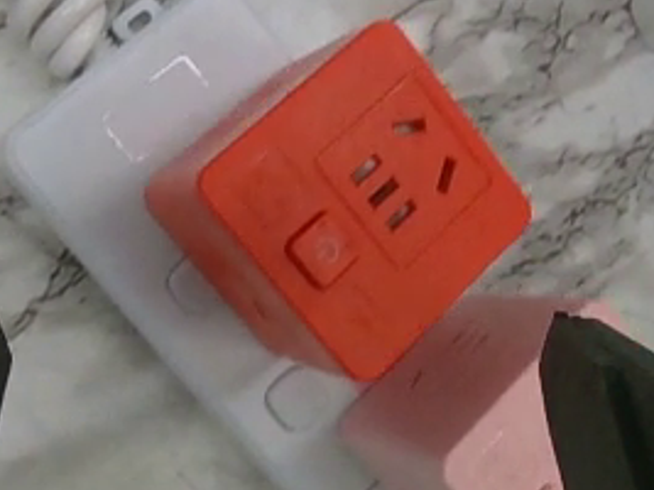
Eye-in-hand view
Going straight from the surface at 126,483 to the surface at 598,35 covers 21.6 cm.
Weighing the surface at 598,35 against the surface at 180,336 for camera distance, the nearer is the surface at 180,336.
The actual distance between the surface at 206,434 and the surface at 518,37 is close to 16.5 cm.
